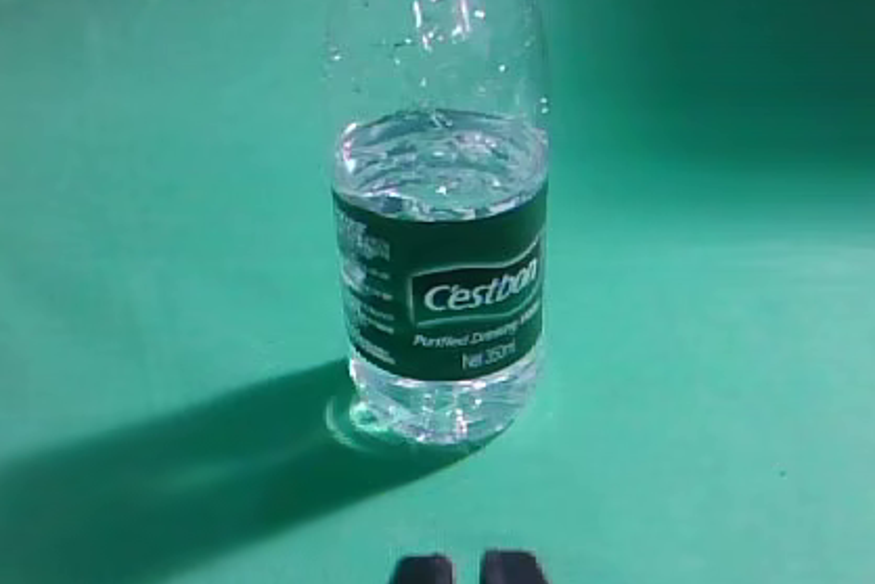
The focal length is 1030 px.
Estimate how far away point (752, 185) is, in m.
0.437
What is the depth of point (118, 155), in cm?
47.4
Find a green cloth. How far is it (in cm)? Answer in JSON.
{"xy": [809, 474], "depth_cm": 30.6}
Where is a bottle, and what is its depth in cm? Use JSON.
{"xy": [436, 40], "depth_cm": 25.0}
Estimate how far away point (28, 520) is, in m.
0.302
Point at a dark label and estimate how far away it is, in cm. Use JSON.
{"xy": [440, 292], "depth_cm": 27.7}
